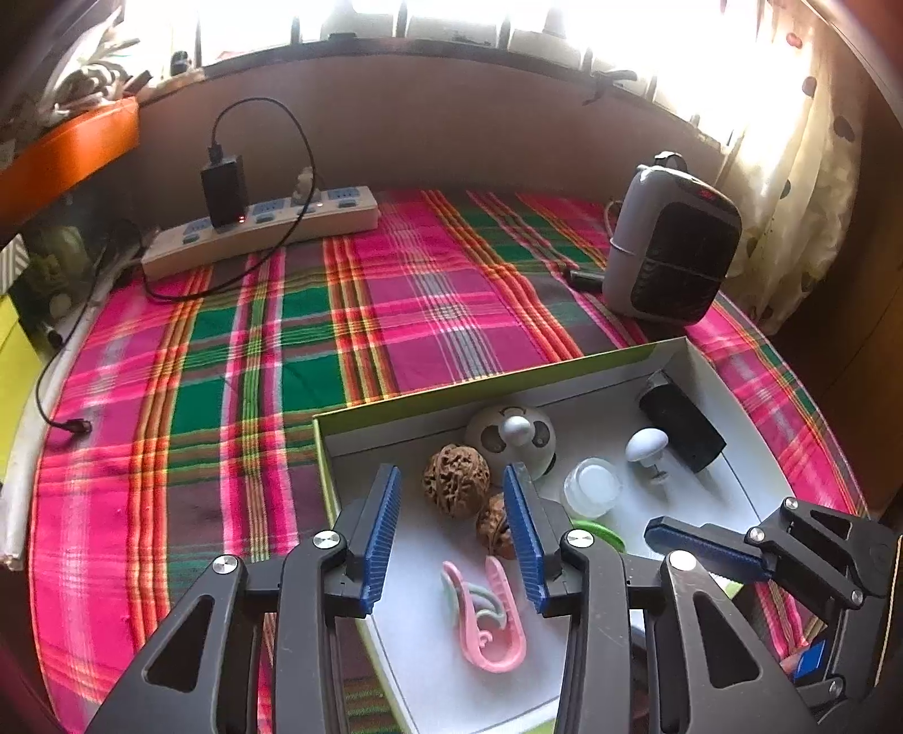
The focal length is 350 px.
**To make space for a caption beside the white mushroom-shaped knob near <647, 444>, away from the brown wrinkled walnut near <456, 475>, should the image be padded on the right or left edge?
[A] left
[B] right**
B

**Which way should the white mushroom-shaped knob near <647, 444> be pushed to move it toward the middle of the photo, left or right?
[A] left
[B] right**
A

